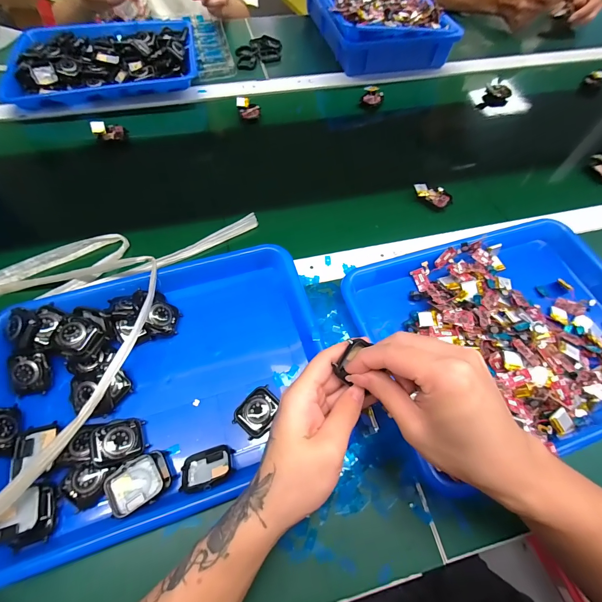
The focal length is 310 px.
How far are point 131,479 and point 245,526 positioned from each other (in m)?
0.138

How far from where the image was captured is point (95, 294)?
1.161 ft

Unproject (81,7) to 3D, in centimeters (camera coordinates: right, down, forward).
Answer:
(-46.4, -61.8, 66.3)

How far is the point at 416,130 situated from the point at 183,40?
0.773 metres

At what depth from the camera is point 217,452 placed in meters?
0.301

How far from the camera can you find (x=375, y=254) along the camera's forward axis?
42.9 centimetres

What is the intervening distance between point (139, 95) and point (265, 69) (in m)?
0.249

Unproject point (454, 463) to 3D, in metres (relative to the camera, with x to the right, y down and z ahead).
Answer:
(0.098, 0.103, 0.200)

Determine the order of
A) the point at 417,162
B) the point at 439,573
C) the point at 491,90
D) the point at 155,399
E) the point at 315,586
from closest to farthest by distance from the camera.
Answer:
the point at 315,586 → the point at 155,399 → the point at 439,573 → the point at 491,90 → the point at 417,162

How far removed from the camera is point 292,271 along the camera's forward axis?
1.235ft

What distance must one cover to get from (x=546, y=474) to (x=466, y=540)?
132 millimetres

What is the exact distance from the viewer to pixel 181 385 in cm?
33.2

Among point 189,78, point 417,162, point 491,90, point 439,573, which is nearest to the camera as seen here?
point 439,573

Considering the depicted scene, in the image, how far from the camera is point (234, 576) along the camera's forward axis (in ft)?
0.665

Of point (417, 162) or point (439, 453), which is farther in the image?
point (417, 162)

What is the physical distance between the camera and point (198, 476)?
0.937ft

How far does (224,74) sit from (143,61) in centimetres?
14.2

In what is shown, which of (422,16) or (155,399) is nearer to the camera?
(155,399)

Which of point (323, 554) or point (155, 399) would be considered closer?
point (323, 554)

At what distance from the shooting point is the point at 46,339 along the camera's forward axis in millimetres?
324

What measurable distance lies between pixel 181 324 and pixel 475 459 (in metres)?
0.305

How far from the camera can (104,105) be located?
55.5 centimetres

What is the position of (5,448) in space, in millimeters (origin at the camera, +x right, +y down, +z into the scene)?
(-267, 133, 284)
